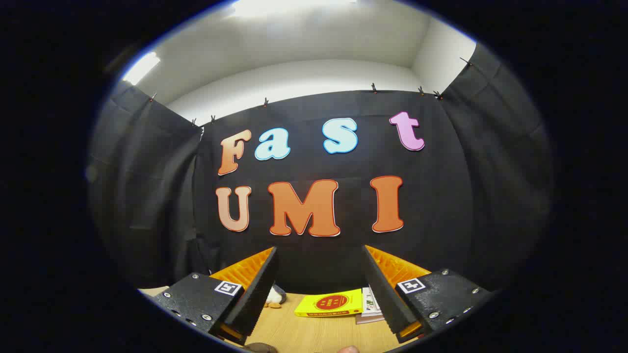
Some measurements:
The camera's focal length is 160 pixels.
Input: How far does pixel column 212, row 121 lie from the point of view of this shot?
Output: 116.0 centimetres or so.
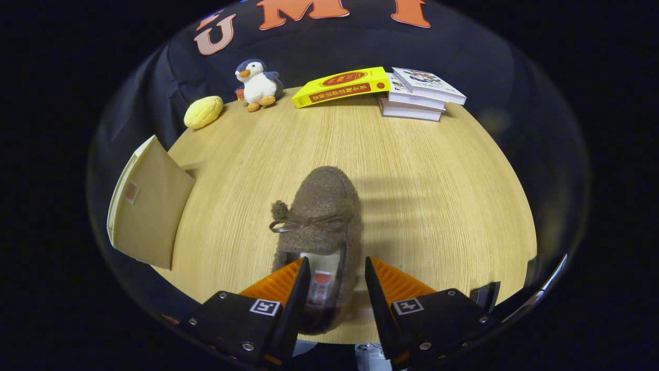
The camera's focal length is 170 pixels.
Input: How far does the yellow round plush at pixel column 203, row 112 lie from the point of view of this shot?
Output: 44.2 centimetres or so.
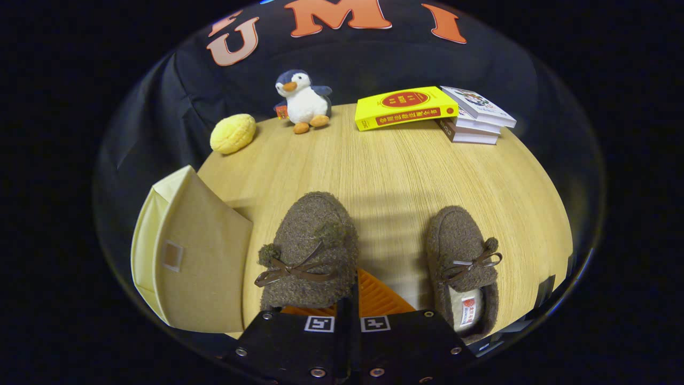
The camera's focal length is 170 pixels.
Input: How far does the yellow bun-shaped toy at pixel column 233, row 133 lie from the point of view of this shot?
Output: 41.1 centimetres or so.
